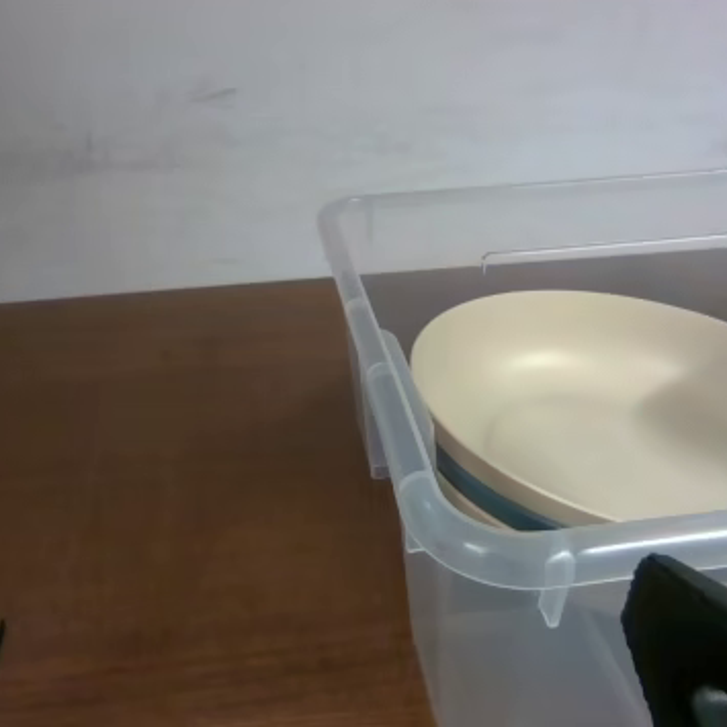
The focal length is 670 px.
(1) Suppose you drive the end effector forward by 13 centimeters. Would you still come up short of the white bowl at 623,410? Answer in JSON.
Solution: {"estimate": true}
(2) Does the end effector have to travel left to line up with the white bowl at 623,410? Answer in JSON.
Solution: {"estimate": false}
